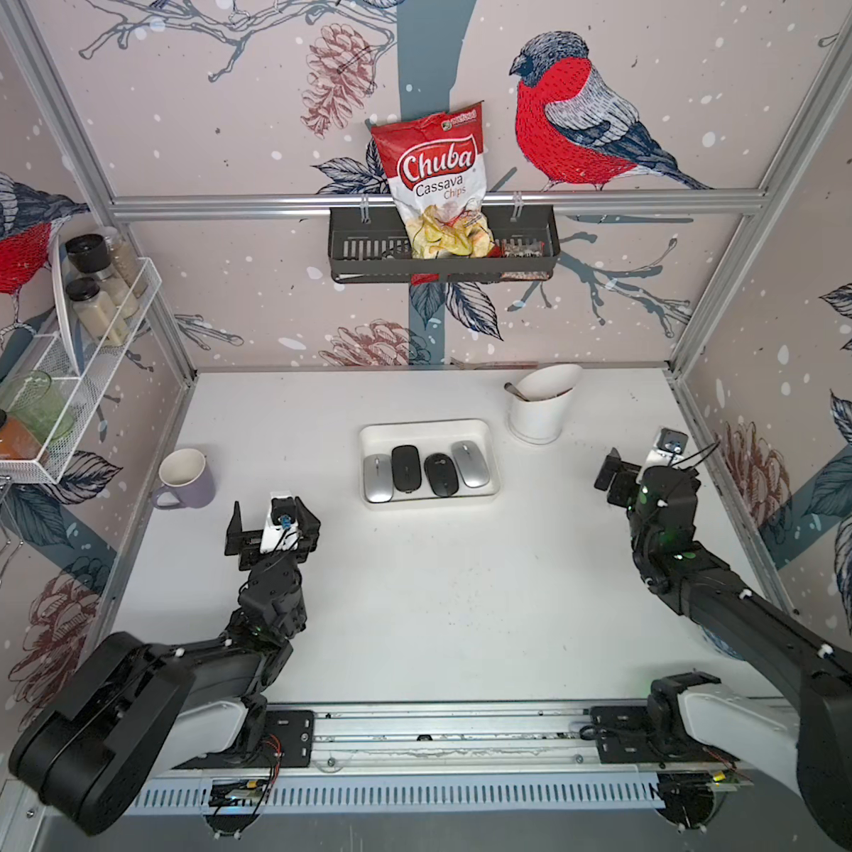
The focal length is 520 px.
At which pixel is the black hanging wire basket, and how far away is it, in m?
(368, 245), 0.950 m
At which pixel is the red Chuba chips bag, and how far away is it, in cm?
(445, 216), 86.7 cm
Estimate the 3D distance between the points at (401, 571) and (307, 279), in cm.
62.8
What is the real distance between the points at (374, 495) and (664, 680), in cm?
55.2
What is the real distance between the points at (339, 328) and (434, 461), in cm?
40.2
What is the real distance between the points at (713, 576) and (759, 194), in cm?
73.5
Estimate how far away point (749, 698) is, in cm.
59.1
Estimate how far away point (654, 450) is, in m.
0.745
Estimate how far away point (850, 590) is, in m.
0.805
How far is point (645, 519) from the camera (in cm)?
67.6
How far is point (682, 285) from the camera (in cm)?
113.4
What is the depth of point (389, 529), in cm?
96.4
